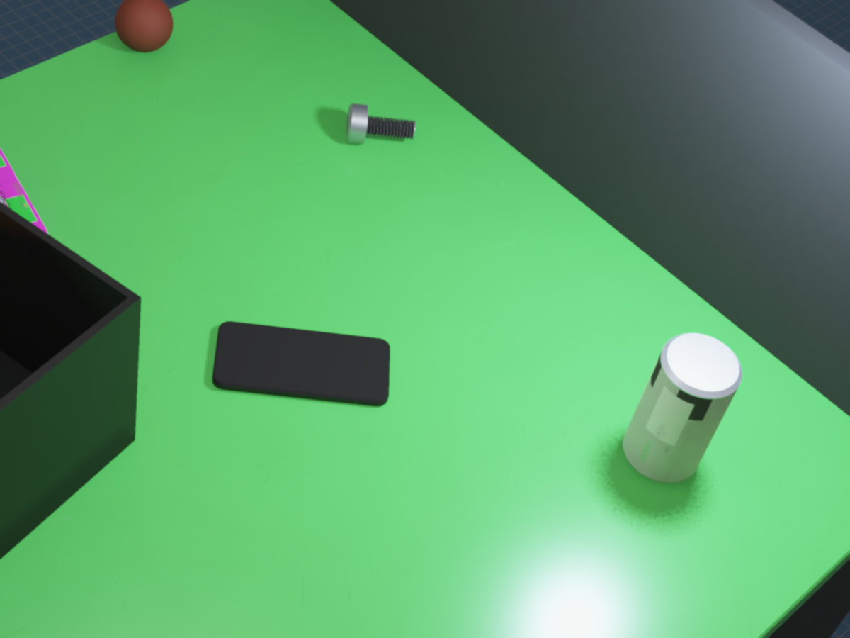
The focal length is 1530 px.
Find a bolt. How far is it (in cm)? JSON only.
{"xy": [375, 125], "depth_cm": 146.1}
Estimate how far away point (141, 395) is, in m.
1.234
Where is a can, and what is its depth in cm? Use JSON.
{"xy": [681, 407], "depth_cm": 118.9}
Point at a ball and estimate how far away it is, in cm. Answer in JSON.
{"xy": [144, 24], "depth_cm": 146.8}
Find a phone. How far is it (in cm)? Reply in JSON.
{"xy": [302, 364], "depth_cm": 127.3}
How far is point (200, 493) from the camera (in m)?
1.182
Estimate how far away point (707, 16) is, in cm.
125.8
